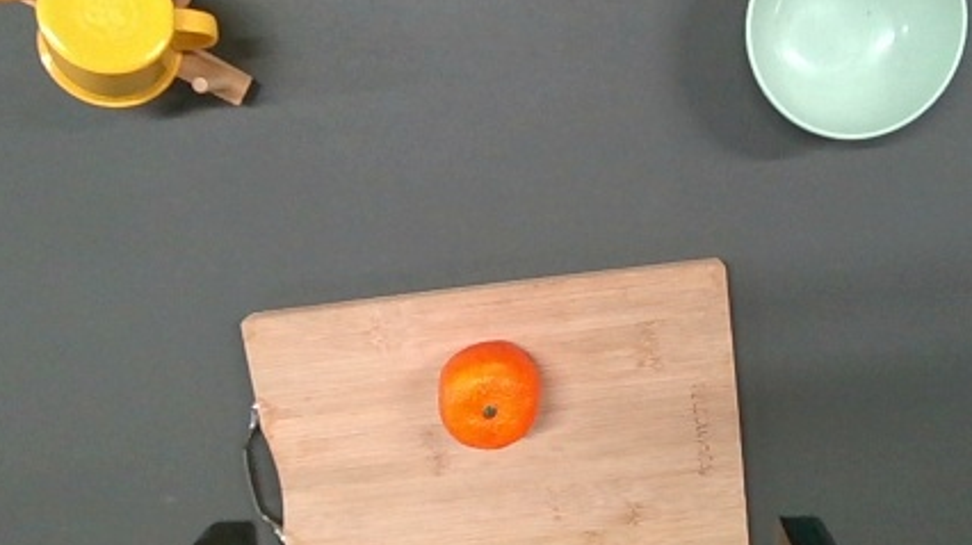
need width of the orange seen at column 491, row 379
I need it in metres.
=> 0.063 m
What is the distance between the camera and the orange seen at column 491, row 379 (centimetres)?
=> 55.4 cm
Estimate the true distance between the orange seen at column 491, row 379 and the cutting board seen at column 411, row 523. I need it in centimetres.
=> 15.3 cm
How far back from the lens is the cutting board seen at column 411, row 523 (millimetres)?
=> 631 mm
